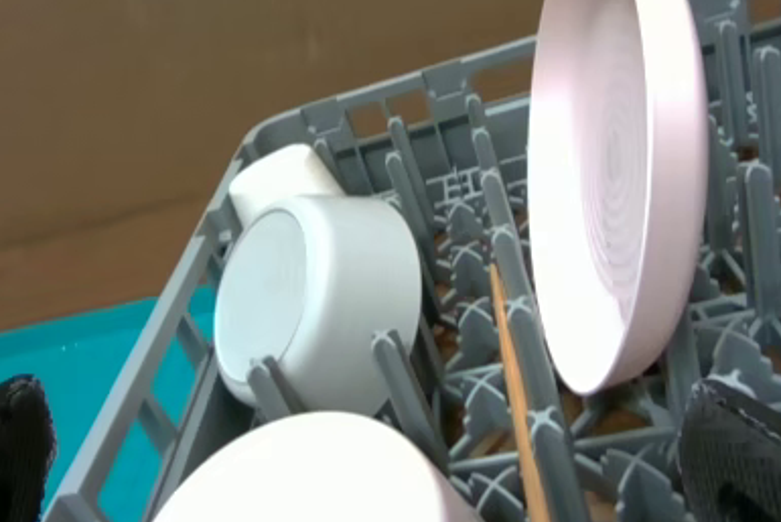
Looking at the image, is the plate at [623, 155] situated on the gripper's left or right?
Right.
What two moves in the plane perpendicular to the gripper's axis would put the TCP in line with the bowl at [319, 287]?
Left 2.0 centimetres, then down 8.8 centimetres.
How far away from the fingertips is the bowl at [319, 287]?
18.3 centimetres.
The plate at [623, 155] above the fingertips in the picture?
Yes.
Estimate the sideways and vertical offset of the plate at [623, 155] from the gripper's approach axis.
Right 11.2 centimetres, then down 4.1 centimetres.
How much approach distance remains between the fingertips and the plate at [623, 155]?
19.2 centimetres.
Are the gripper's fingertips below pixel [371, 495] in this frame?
No.
